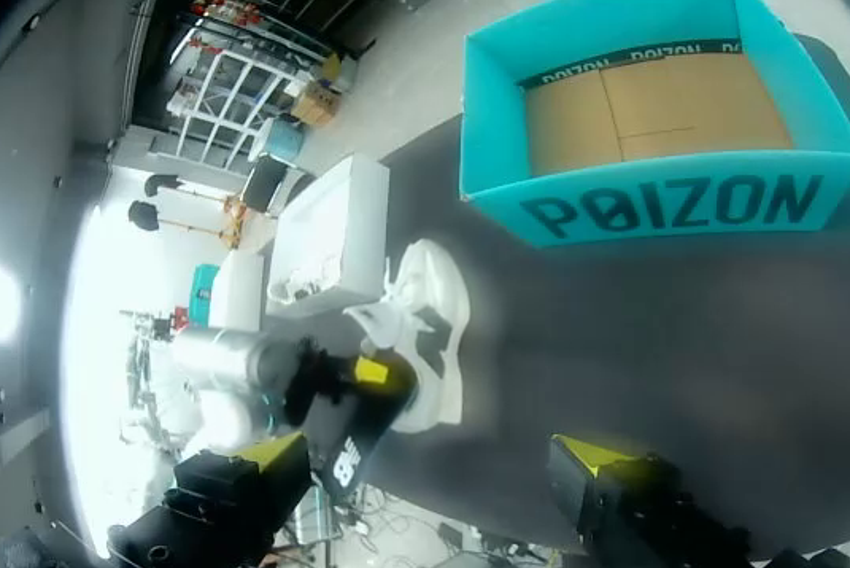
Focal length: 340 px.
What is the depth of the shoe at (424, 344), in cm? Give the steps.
Physical span ≈ 23.2 cm
Endpoints: (396, 277), (457, 423)
Span in pixels = √((457 - 396)² + (423 - 277)²) = 158 px
Distance = focal length · physical span / span in pixels = 340 · 23.2 / 158 = 49.9 cm
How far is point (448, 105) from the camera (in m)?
1.692
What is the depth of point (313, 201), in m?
0.779
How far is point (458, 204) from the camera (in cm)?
53.1
